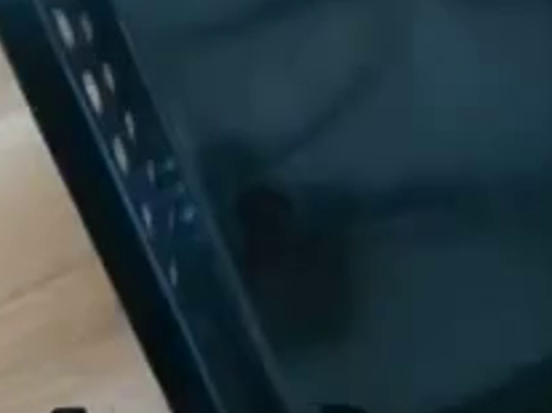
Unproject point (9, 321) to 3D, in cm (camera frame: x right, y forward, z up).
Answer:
(-4.1, 12.7, -1.7)

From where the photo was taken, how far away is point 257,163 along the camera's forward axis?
0.430 feet

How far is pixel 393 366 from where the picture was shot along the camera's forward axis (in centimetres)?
14.1

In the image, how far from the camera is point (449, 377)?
5.66 inches

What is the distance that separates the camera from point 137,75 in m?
0.124

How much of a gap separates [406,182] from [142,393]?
0.052 m

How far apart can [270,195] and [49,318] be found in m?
0.038

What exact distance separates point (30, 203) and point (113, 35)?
0.090 feet

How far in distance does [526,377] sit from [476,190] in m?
0.032

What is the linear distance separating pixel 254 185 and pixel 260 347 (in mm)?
25

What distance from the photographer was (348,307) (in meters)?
0.138

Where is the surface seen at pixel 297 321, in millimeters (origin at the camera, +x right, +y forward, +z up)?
(3, 135, -18)

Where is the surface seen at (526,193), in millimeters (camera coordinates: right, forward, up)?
(38, 144, 2)

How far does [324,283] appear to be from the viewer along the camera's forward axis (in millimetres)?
136

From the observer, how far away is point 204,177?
0.129 m

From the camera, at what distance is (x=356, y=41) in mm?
134

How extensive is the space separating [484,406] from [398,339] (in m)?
0.019

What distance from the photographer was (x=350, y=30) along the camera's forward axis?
0.133m
